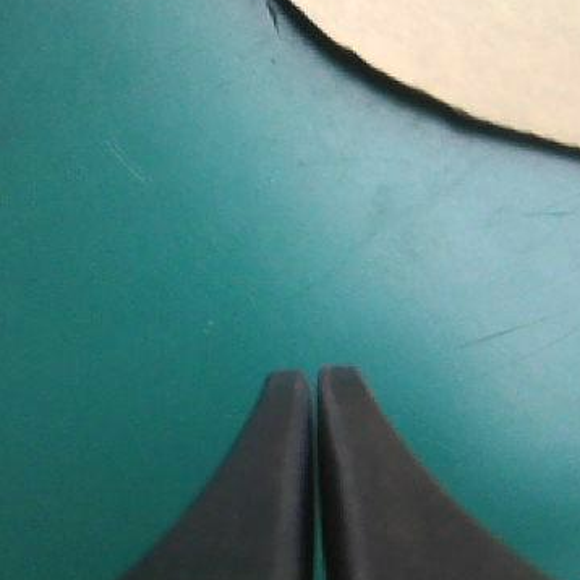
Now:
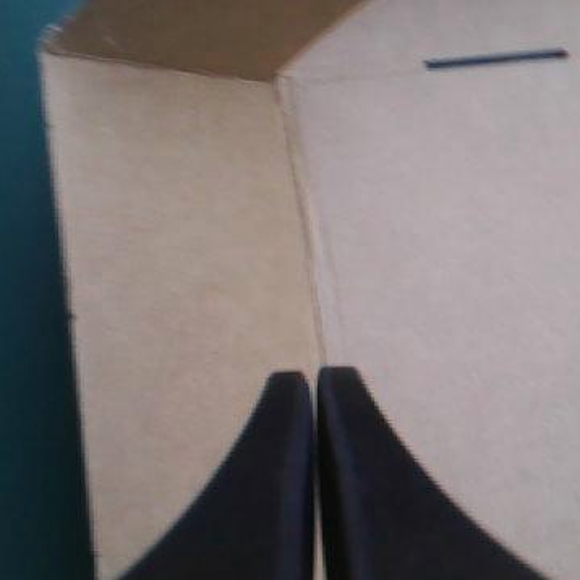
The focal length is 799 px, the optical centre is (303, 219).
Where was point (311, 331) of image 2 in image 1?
out of view
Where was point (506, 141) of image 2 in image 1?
out of view
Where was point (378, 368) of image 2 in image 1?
out of view
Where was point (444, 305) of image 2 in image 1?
out of view
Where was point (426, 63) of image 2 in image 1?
out of view
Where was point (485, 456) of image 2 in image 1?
out of view
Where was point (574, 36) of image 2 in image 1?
out of view
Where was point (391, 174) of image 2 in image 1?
out of view
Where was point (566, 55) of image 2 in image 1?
out of view
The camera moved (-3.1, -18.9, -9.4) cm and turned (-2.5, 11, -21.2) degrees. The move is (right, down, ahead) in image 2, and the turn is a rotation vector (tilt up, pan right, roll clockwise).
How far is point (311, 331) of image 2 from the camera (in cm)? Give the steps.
Match in image 1: out of view, so can't triangulate
Estimated depth ≈ 30.9 cm
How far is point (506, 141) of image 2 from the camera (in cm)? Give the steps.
Match in image 1: out of view, so can't triangulate
Estimated depth ≈ 32.5 cm
